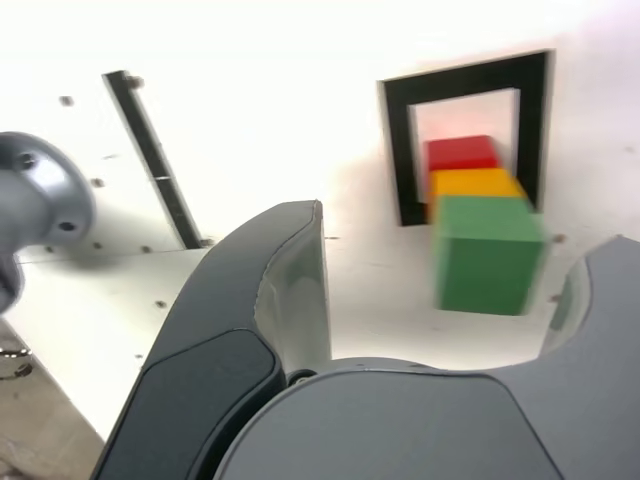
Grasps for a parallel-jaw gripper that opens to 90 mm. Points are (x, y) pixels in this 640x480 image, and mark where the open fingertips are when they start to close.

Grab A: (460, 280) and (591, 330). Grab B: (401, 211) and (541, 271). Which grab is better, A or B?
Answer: B

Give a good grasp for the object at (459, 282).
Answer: [[391, 235], [563, 242]]

